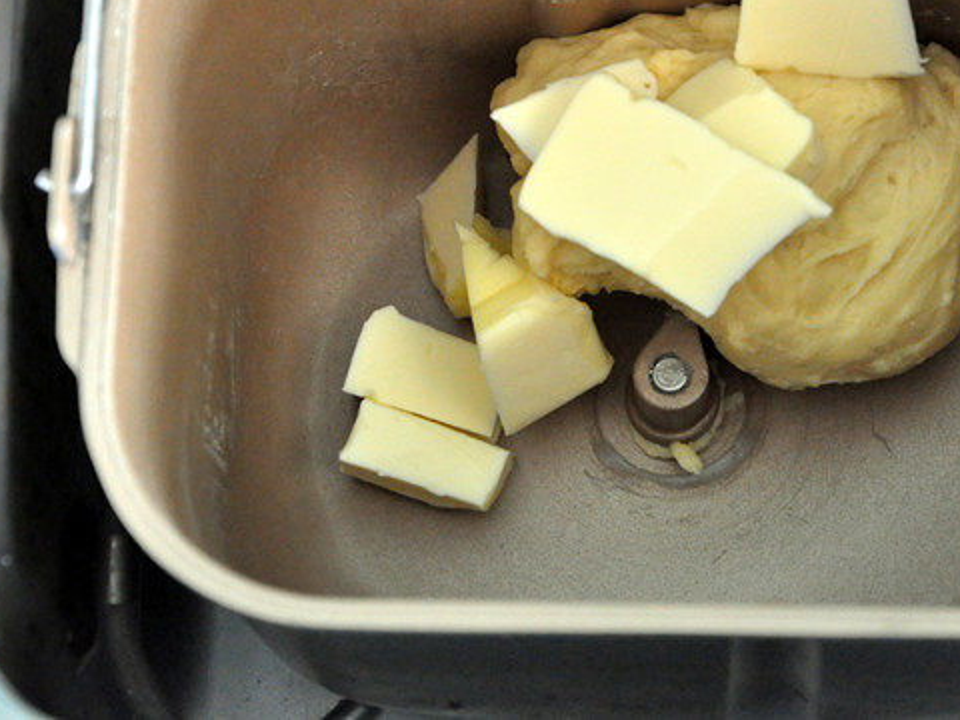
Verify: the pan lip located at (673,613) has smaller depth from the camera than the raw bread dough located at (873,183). Yes.
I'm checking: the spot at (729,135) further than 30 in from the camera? No.
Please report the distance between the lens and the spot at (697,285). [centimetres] That's 42.3 cm.
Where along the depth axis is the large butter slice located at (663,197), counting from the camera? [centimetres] 42.1 cm, roughly.
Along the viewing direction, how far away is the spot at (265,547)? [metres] 0.443 m, roughly.
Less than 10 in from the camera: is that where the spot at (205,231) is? No.
